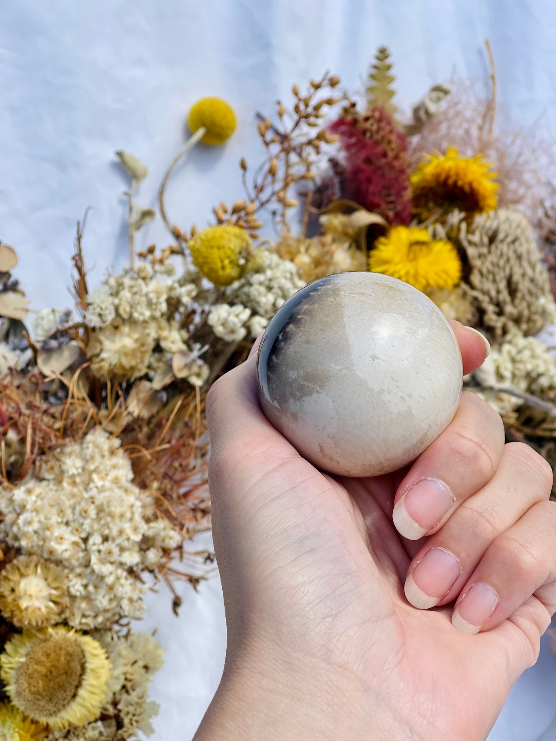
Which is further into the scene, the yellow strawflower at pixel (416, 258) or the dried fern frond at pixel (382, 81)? the dried fern frond
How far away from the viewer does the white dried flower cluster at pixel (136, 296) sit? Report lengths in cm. ~36 centimetres
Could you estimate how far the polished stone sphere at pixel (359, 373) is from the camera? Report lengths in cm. ~25 centimetres
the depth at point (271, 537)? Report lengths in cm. ~26 centimetres
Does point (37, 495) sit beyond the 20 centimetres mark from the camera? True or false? true
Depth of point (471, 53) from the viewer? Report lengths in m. ~0.55 metres
